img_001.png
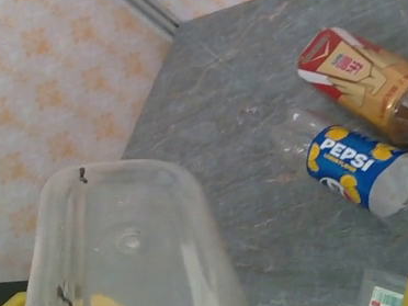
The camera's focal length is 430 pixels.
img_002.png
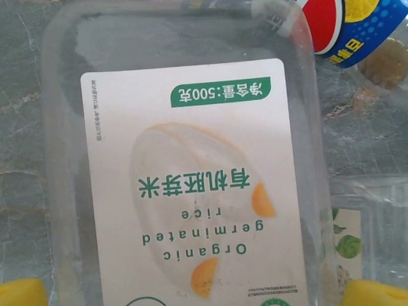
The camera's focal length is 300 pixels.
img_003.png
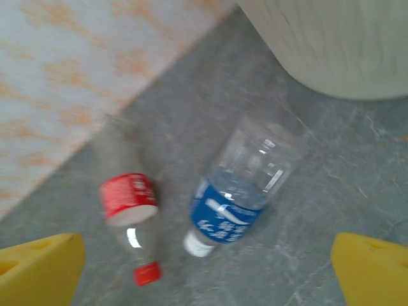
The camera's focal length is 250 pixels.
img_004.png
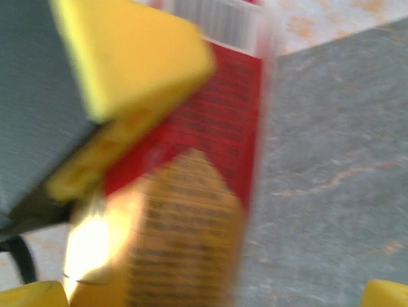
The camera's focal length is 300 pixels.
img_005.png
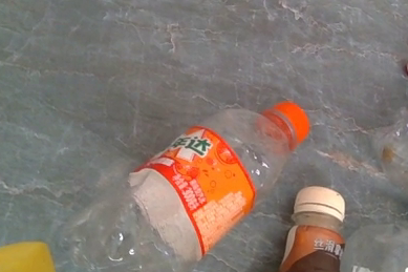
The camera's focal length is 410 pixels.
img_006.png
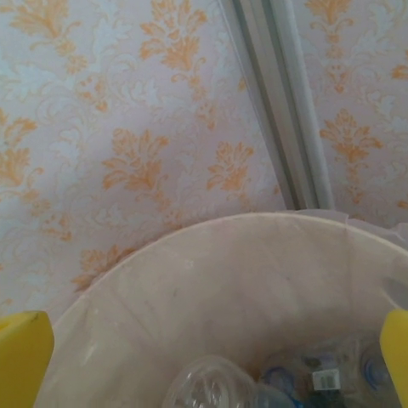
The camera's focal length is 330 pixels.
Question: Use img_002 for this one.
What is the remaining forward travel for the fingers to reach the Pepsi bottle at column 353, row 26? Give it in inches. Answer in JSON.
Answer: {"value_in": 1.7}

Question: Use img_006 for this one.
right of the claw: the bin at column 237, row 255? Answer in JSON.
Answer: {"value": true}

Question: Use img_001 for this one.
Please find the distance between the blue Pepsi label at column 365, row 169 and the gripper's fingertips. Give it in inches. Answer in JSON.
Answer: {"value_in": 11.6}

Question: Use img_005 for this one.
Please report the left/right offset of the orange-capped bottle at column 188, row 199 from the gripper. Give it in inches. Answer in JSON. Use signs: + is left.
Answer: {"left_in": 1.3}

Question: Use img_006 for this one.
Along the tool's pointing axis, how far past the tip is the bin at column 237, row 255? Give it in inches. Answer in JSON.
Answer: {"value_in": 4.9}

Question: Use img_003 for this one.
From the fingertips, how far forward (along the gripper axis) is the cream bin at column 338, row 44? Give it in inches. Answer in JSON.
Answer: {"value_in": 3.8}

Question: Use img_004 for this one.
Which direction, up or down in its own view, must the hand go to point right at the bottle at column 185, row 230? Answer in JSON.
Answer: {"value": "up"}

